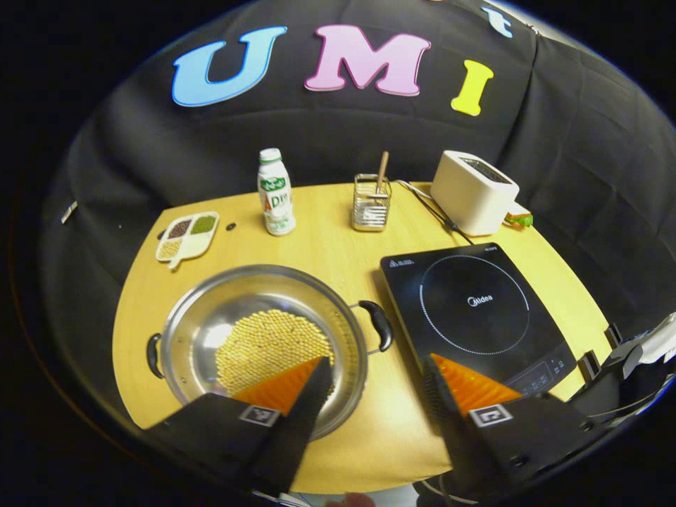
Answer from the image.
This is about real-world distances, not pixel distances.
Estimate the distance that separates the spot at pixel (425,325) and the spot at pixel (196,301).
0.328m
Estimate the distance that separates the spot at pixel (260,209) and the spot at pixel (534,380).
0.704m
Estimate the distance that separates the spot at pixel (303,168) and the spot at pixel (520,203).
0.861m
